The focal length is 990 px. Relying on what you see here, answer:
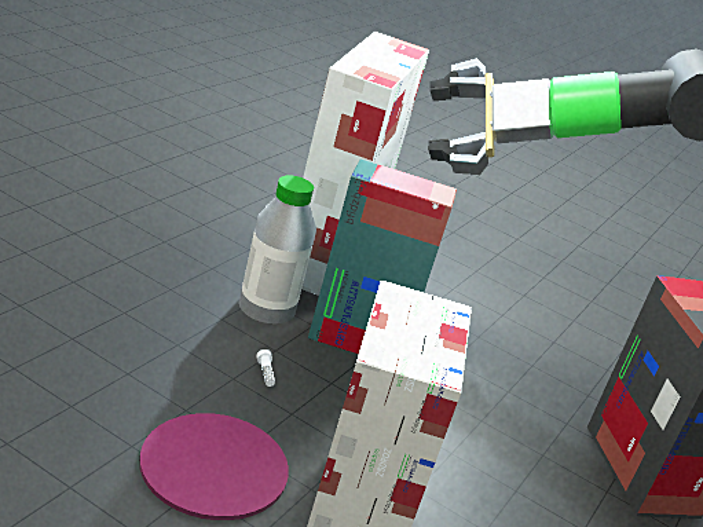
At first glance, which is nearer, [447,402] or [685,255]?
[447,402]

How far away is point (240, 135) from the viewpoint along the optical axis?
3.908ft

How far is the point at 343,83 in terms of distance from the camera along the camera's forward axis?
826mm

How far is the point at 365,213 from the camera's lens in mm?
792

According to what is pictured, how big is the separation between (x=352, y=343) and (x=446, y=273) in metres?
0.20

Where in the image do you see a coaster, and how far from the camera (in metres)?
(213,467), 0.688 metres

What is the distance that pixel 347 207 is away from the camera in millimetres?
793

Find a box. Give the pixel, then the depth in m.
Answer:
(379,248), 0.804 m

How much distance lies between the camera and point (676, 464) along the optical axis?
730mm

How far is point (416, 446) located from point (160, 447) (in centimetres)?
20.3

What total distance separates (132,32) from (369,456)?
0.98 meters

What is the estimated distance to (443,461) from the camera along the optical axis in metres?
0.76

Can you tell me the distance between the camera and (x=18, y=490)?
635 mm

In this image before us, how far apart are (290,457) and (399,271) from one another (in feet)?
0.60

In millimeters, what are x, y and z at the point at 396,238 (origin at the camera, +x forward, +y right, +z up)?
(797, 37, 20)

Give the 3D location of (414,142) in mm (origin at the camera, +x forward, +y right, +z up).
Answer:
(1310, 84, 161)

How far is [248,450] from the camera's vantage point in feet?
2.33
